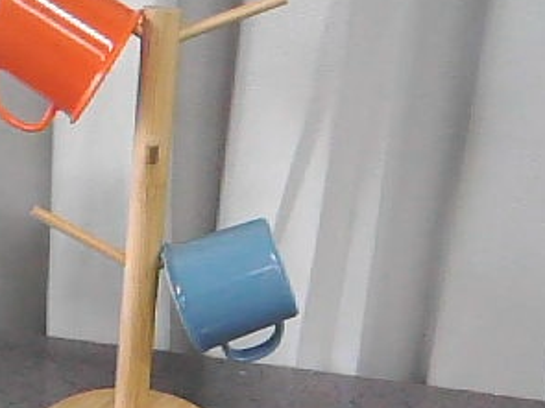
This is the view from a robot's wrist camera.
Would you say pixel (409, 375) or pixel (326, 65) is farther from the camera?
Pixel (409, 375).
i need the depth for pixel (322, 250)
69.6 cm.
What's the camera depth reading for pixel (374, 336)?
73.2 cm.
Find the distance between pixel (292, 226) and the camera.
68.9 cm.
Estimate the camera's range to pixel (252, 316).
54.0 cm.
